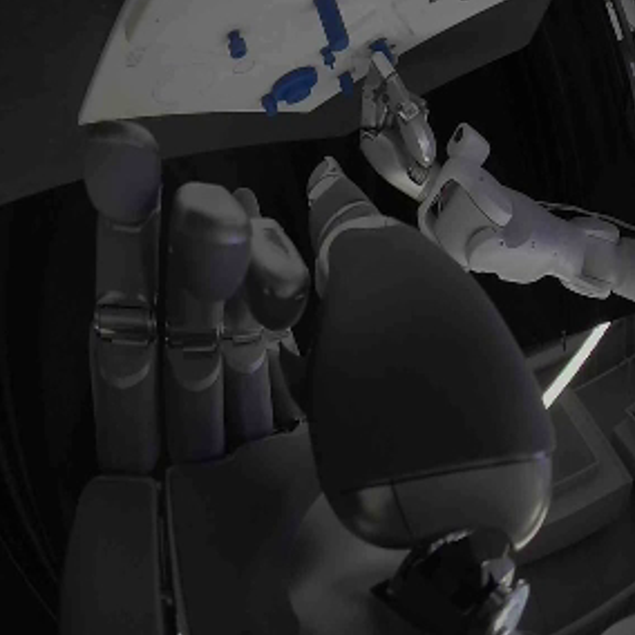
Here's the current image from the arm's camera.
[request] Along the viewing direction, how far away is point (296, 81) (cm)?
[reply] I'd estimate 30.6 centimeters.
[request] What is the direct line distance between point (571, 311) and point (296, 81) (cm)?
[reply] Just about 147.6 centimeters.
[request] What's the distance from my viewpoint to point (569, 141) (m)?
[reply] It's about 0.953 meters away.
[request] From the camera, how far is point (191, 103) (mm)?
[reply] It's roughly 270 millimeters from the lens.
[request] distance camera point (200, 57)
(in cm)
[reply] 19.8 centimeters from the camera.
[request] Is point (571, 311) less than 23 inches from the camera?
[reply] No.
